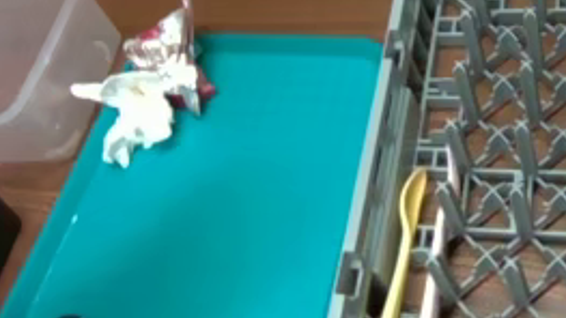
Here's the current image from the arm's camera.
Is the spot at pixel [390, 164] less than 1 metre away from where the picture was taken? Write 1 for yes and 0 for no. 1
What's the z-distance of the spot at pixel [168, 168] from the camera? Round it. Reply in plain English. 0.71 metres.
Looking at this photo, is the spot at pixel [433, 256] farther from the camera than the spot at pixel [188, 18]? Write 1 for yes and 0 for no. 0
The spot at pixel [231, 110] is how far from the camera? Round it. Reply in plain English. That's 0.71 metres.
Please report the distance between the lens and the spot at pixel [283, 110]. Round it. Reply in plain English. It's about 0.69 metres away.
distance camera the spot at pixel [184, 297]
Round it. Reply in plain English. 0.63 metres or so.
The spot at pixel [433, 256] from the spot at pixel [188, 18], distance? Round it. Reply in plain English. I get 0.38 metres.
